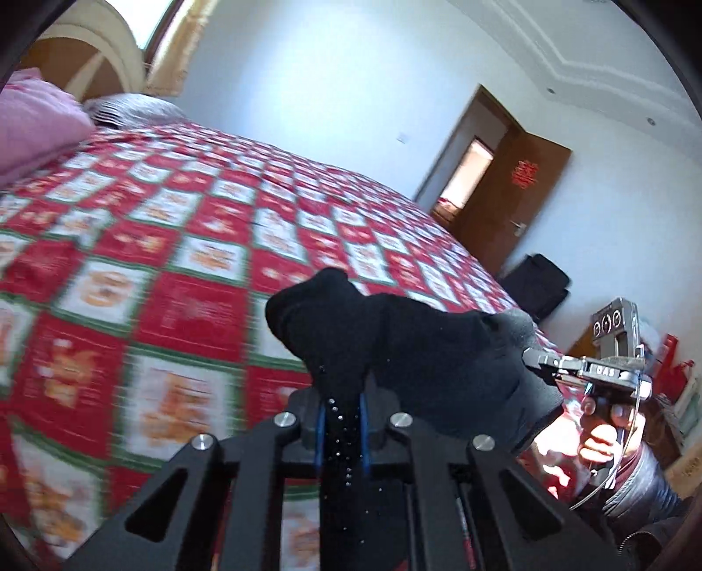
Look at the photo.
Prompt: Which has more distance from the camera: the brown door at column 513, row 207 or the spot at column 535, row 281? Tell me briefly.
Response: It's the brown door.

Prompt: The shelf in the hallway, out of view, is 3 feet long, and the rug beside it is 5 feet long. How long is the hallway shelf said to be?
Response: The hallway shelf is 3 feet long.

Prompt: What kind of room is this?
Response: A bedroom

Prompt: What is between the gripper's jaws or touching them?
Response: A piece of black fabric, which looks like a garment, is at the gripper's jaws.

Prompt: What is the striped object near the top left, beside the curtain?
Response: A pillow

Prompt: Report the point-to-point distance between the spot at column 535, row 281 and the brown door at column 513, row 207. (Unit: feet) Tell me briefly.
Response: Estimated: 2.8 feet.

